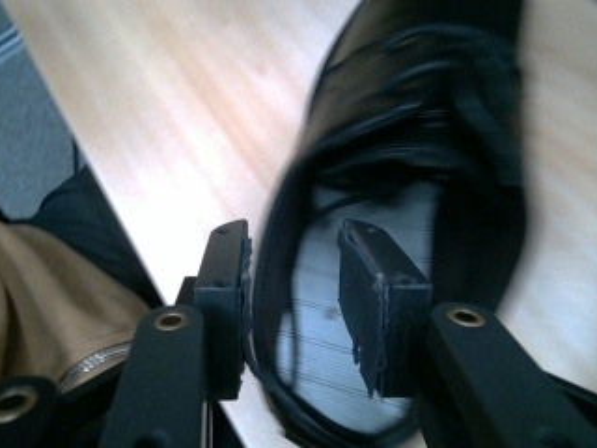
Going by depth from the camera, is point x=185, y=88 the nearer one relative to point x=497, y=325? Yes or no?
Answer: No
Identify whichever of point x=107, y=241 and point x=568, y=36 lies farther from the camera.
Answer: Point x=107, y=241
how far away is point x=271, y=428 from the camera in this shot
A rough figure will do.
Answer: About 20 cm
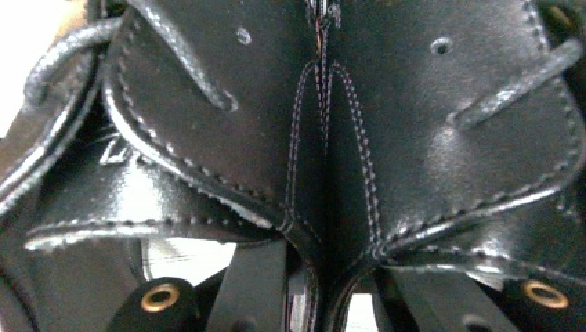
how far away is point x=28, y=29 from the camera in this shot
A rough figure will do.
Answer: About 25 cm
